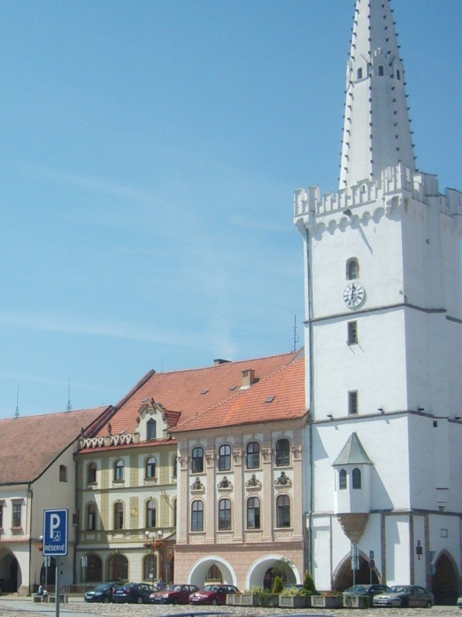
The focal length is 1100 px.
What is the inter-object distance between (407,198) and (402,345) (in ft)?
27.5

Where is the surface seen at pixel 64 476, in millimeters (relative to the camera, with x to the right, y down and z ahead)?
(-11611, 11723, 75612)

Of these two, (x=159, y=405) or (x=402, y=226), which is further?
(x=159, y=405)

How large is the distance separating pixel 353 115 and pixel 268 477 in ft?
72.2

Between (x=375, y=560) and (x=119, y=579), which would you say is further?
(x=119, y=579)

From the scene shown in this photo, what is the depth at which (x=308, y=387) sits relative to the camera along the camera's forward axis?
209ft

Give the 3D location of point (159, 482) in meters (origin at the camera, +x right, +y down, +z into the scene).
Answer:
(-4.74, 11.51, 71.92)

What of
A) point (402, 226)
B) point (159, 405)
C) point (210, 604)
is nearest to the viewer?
point (210, 604)

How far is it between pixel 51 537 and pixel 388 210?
47.8 metres

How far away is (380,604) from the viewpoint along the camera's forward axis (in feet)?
161

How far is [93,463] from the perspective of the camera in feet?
248

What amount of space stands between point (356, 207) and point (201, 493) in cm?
1954

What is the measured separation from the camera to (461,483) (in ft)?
204

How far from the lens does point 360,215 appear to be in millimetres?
63626

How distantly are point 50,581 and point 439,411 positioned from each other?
29944mm

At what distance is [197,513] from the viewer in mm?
66706

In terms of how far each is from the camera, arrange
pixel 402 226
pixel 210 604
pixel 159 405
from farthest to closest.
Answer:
pixel 159 405
pixel 402 226
pixel 210 604

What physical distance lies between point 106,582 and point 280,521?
15.6 meters

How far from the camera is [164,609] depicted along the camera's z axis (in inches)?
1797

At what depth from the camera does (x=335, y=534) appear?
198 feet

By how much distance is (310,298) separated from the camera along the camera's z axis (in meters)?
65.0

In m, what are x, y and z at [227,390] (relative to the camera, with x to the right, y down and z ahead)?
(-0.24, 5.48, 73.58)
